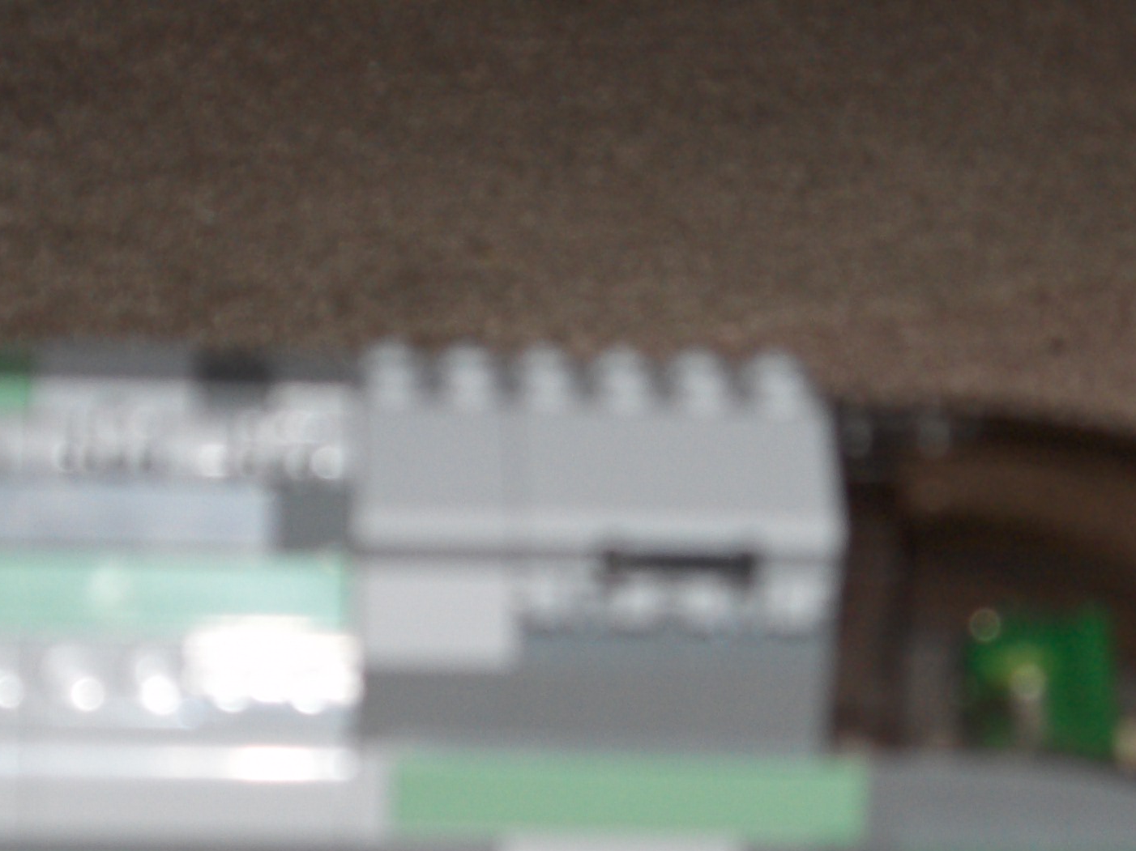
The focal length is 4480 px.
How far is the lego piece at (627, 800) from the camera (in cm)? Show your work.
Opposite edges: (390, 791), (867, 800)
True span ≈ 4.8 cm
Span in pixels = sqrt((867 - 390)^2 + (800 - 791)^2) = 477 px
Distance = focal length * true span / span in pixels = 4480 * 4.8 / 477 = 45.1 cm
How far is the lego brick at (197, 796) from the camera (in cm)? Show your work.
Opposite edges: (19, 789), (373, 794)
True span ≈ 3.6 cm
Span in pixels = sqrt((373 - 19)^2 + (794 - 789)^2) = 354 px
Distance = focal length * true span / span in pixels = 4480 * 3.6 / 354 = 45.6 cm
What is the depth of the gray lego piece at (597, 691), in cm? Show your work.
Opposite edges: (365, 685), (828, 694)
True span ≈ 4.7 cm
Span in pixels = sqrt((828 - 365)^2 + (694 - 685)^2) = 463 px
Distance = focal length * true span / span in pixels = 4480 * 4.7 / 463 = 45.5 cm
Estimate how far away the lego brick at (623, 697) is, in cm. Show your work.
Opposite edges: (365, 685), (830, 694)
True span ≈ 4.8 cm
Span in pixels = sqrt((830 - 365)^2 + (694 - 685)^2) = 465 px
Distance = focal length * true span / span in pixels = 4480 * 4.8 / 465 = 46.2 cm
